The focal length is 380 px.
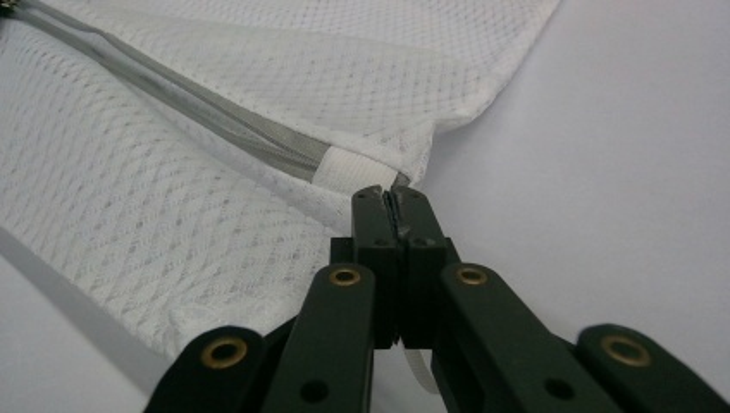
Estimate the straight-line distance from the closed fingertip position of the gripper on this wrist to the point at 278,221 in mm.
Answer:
42

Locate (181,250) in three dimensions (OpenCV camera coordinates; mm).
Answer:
(-62, 15, 127)

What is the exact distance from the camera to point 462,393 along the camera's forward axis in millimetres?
66

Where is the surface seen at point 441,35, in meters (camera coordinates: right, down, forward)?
(0.048, -0.105, 0.230)

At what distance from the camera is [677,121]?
183 millimetres

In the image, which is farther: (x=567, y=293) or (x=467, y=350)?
(x=567, y=293)

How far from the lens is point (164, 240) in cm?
13.0

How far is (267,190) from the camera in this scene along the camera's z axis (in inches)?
5.75

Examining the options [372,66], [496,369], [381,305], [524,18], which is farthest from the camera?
[524,18]

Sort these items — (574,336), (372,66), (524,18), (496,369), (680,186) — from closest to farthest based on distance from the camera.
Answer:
(496,369) → (574,336) → (680,186) → (372,66) → (524,18)

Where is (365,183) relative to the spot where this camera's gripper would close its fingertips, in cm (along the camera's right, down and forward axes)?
(-0.8, -1.4, 1.8)

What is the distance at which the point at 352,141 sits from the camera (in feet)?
0.481

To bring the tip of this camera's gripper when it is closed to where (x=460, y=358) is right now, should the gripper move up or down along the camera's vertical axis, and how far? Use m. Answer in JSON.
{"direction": "down", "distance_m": 0.021}

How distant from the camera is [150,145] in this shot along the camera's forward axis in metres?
0.156

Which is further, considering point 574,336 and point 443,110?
point 443,110

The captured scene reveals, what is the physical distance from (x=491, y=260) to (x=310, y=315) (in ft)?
0.320

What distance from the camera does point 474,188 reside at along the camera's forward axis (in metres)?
0.161

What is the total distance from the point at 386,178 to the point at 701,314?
0.116 metres

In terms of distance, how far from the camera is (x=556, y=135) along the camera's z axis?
0.587 ft

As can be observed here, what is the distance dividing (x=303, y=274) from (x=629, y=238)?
0.125 metres

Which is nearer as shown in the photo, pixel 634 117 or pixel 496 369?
pixel 496 369

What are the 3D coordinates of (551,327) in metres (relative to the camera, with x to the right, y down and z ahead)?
(0.063, 0.041, 0.125)

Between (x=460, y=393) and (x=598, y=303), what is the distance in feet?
0.293

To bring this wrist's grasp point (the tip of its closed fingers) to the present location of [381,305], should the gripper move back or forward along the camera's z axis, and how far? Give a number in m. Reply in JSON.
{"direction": "back", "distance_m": 0.034}

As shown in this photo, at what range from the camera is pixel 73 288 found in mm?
122

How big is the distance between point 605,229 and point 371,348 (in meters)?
0.130

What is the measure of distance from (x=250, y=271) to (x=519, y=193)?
0.368 ft
